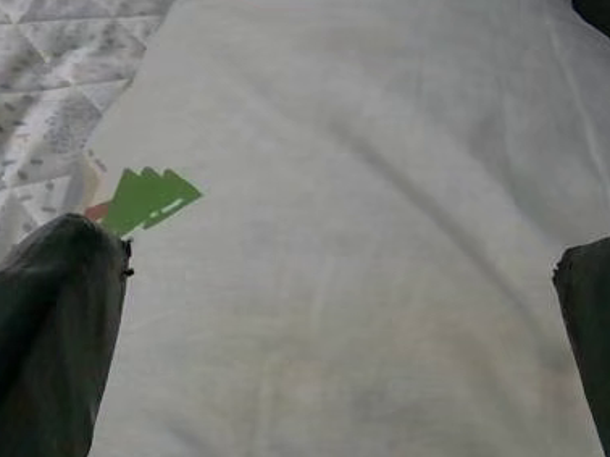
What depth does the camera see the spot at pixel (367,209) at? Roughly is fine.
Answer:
22 centimetres or so.
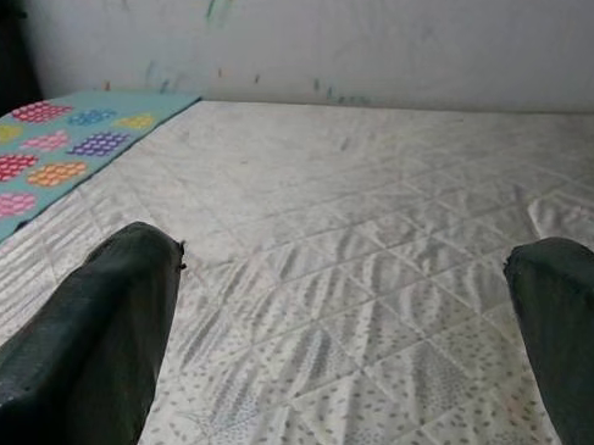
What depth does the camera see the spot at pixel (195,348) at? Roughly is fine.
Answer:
64 centimetres or so.
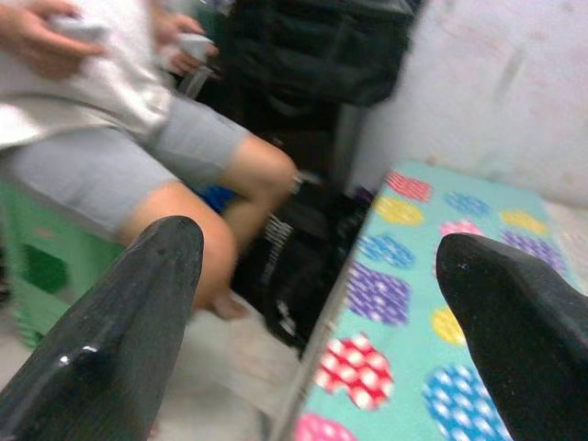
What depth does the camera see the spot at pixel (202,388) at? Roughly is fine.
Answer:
96 centimetres or so.
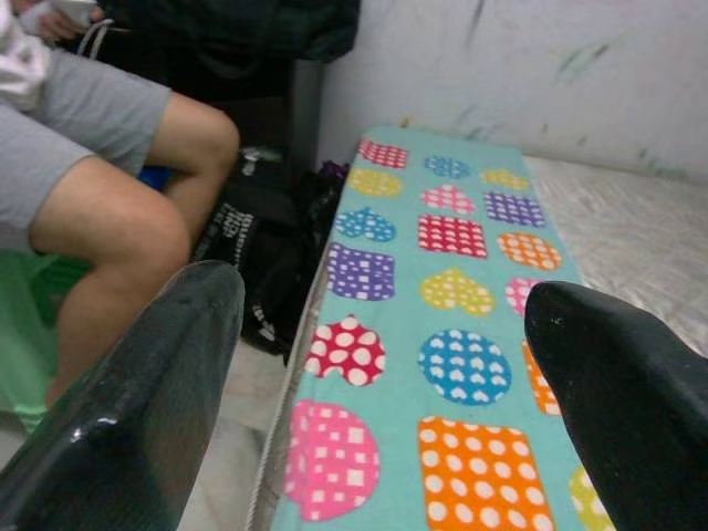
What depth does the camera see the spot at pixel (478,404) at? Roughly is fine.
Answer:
59 centimetres or so.
